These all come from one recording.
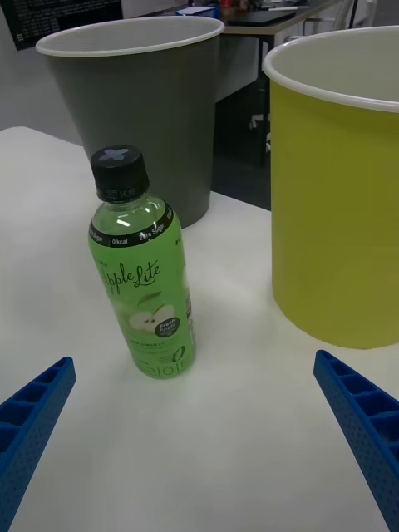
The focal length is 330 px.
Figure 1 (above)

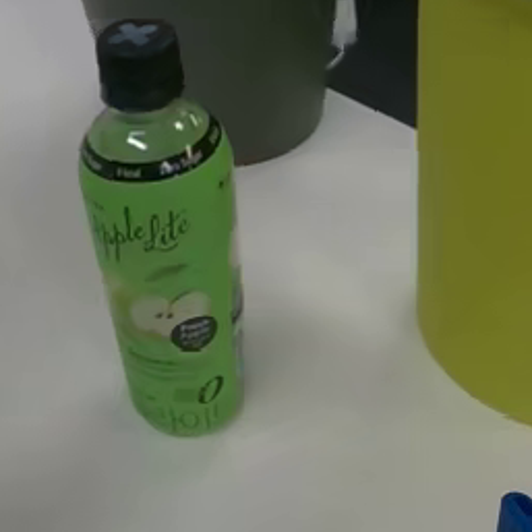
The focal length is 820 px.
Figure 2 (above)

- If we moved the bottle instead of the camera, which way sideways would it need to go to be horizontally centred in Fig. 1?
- Right
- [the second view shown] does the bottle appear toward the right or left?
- Left
